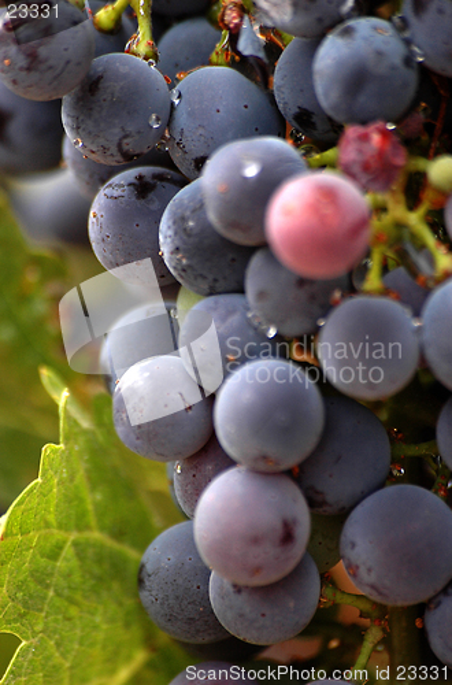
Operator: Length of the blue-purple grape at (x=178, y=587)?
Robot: 1.6 centimeters.
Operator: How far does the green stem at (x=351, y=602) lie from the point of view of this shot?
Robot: 13.6 centimeters.
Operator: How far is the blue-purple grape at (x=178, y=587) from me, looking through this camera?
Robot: 14.2 centimeters.
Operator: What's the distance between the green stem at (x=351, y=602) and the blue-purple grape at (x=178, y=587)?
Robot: 2.5 centimeters.
